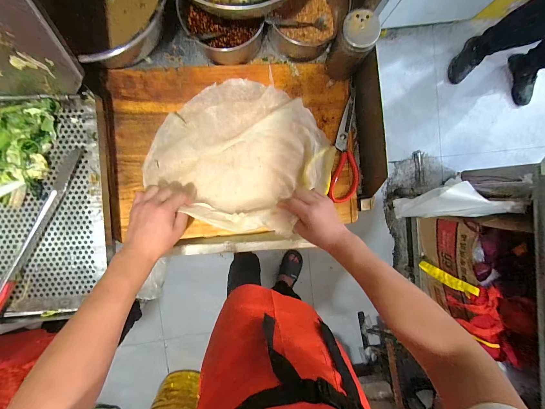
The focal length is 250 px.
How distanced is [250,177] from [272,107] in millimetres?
146

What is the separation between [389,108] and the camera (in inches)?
50.24

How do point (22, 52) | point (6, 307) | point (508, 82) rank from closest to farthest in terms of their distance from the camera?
point (22, 52) → point (6, 307) → point (508, 82)

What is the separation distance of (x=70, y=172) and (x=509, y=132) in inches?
70.52

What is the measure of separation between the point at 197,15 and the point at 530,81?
5.212 ft

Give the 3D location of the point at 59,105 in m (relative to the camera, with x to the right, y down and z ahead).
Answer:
(-0.364, -0.169, 0.427)

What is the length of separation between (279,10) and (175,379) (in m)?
1.525

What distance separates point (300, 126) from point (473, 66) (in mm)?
1307

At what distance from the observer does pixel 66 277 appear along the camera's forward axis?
447 millimetres

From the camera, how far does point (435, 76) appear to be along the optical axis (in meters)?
1.275

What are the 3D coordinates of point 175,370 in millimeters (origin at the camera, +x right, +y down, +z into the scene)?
(-492, 848, 1276)

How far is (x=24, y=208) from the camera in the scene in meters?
0.437

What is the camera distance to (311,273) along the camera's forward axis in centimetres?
135.1

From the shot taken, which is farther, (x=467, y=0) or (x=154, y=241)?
(x=467, y=0)

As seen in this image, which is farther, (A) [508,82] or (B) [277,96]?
(A) [508,82]

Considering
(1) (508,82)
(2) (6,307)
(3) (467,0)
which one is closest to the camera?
(2) (6,307)

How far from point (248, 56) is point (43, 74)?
1.109ft

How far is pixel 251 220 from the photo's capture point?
0.473 m

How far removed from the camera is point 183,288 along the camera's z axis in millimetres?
1334

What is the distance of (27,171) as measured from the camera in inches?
16.30

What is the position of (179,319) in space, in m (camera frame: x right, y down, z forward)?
(-0.489, 0.604, 1.311)

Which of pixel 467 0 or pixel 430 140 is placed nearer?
pixel 467 0

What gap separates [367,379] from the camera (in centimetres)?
130.6
